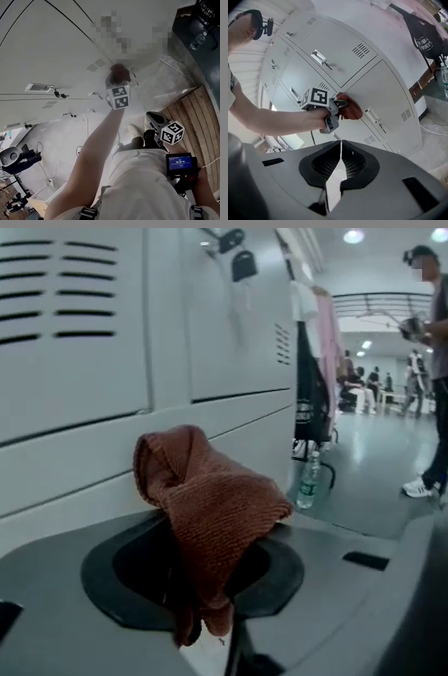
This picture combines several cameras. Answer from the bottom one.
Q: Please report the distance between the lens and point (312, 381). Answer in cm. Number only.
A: 84.8
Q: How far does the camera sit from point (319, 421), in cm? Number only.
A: 94.8
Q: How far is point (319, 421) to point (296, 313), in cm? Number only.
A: 66.4
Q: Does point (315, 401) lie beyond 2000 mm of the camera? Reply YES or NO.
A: NO
